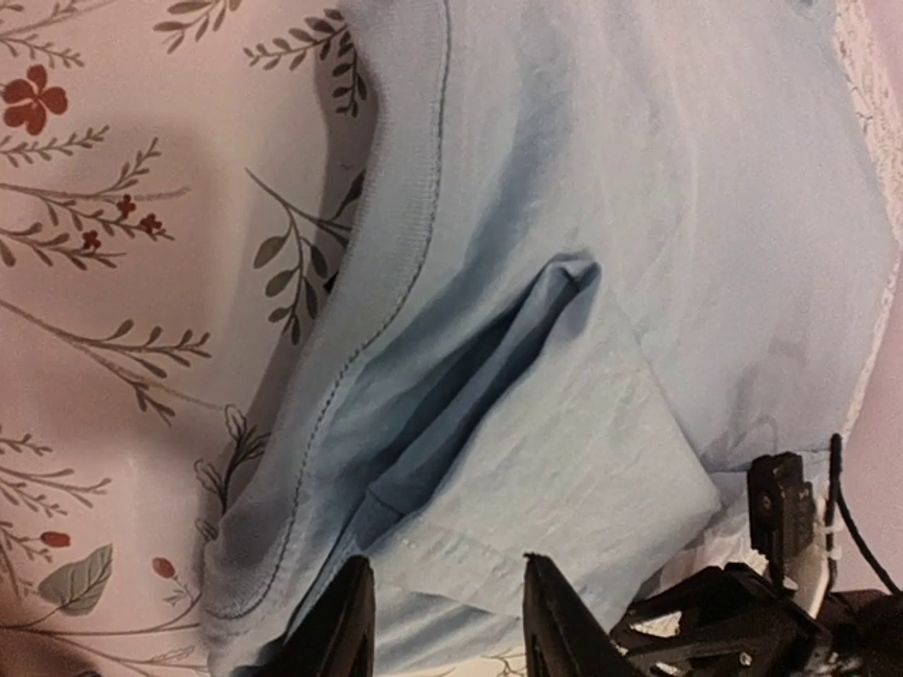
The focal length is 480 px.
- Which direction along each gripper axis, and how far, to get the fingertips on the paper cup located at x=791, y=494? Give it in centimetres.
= No paper cup in this image.
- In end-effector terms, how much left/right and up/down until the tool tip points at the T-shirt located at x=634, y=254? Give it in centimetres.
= 6.4 right, 4.4 up
